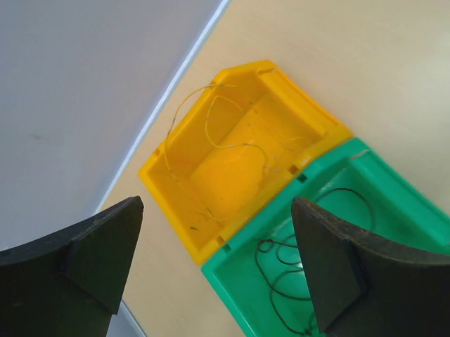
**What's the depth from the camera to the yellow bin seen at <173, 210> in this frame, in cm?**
26.8 centimeters

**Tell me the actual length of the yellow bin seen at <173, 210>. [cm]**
17.8 centimeters

